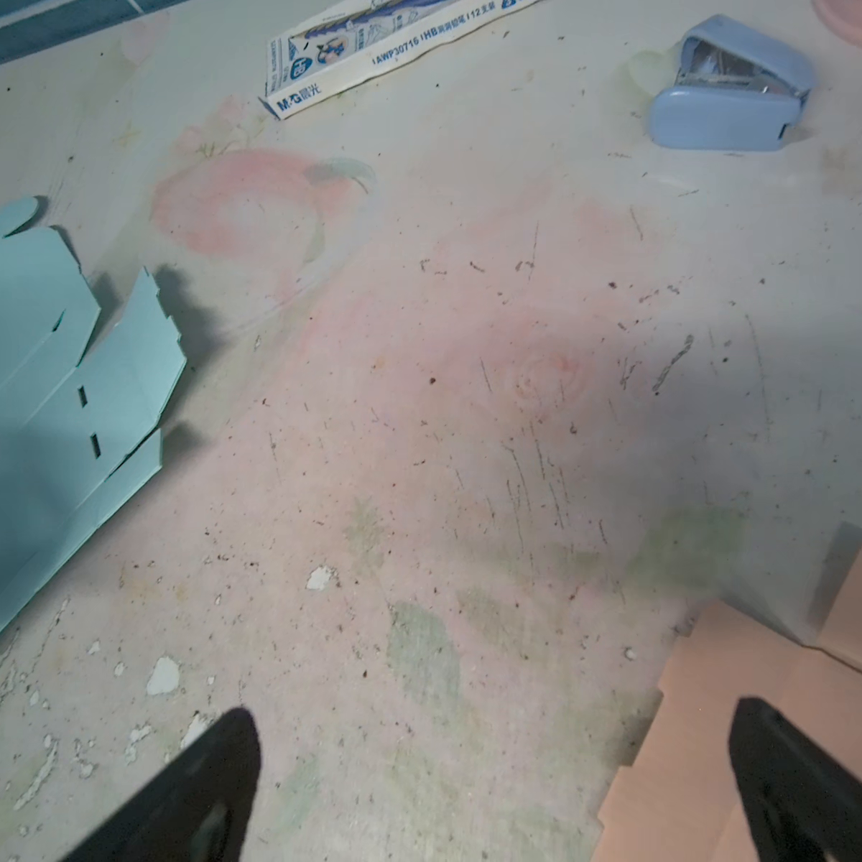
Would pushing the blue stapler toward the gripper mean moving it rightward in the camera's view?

no

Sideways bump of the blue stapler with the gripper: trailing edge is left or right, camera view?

left

